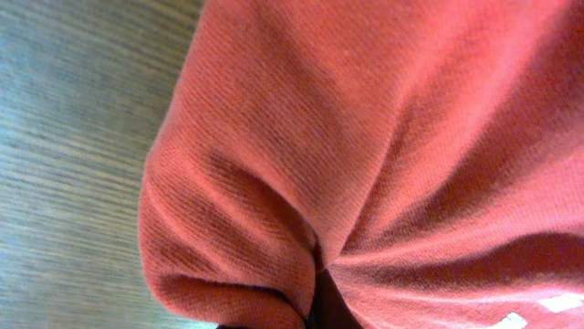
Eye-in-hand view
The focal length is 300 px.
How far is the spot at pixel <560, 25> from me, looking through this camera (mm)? 74 mm.
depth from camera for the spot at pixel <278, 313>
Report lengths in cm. 6.8 cm.
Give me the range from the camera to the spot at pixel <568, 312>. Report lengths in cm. 12.5 cm.
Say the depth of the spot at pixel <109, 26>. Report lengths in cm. 6.5 cm.
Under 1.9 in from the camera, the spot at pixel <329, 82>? No.
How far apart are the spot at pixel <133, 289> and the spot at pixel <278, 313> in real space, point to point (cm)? 6.5 cm.
